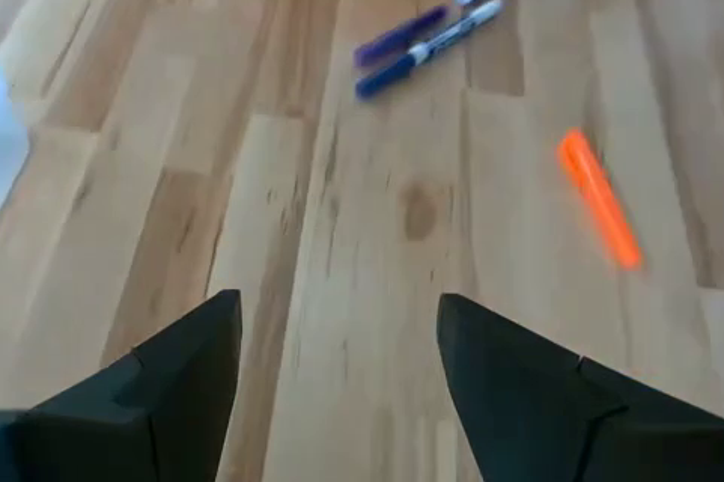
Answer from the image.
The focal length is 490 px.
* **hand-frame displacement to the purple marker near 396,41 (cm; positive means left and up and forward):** [-5.2, +6.6, +26.3]
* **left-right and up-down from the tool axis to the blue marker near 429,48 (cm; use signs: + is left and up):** [-7.3, +6.1]
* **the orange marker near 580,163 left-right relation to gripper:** right
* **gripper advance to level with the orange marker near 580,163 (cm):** 19.0
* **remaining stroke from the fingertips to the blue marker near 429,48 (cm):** 25.2
